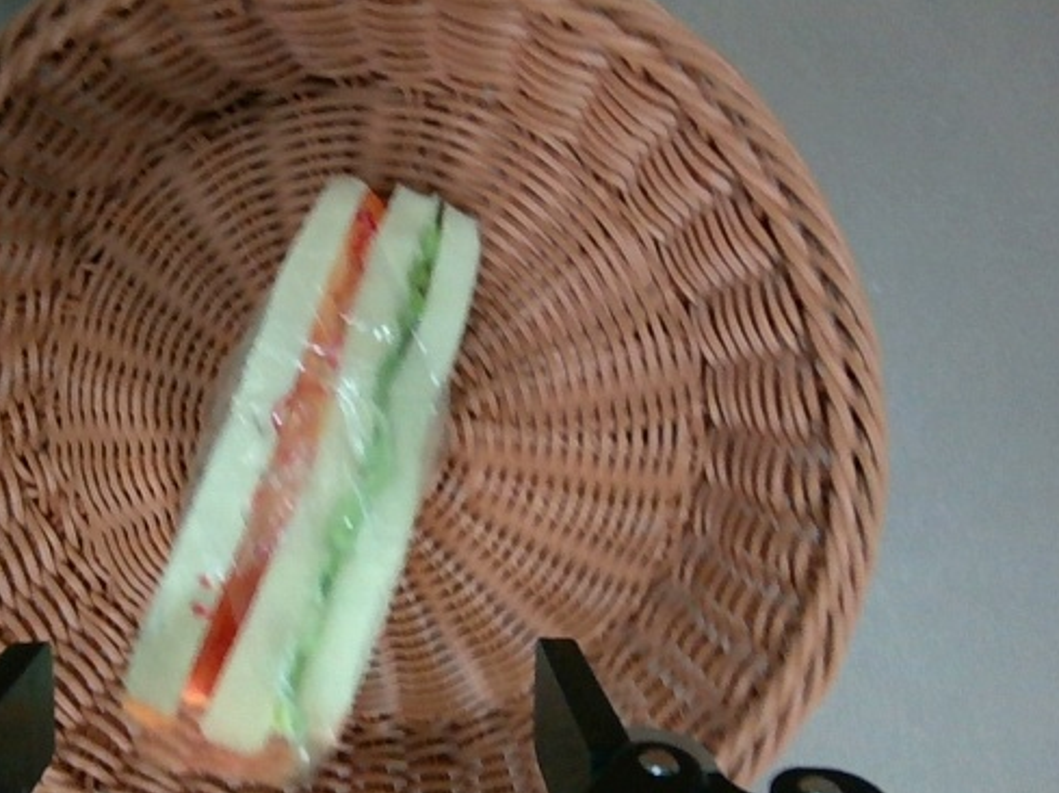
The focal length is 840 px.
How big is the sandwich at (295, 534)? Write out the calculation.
Physical size ≈ 15.3 cm
Endpoints: (211, 767), (419, 193)
Size in pixels = sqrt((419 - 211)^2 + (767 - 193)^2) = 611 px
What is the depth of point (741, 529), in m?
0.243
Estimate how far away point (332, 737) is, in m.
0.176
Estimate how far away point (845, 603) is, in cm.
21.9
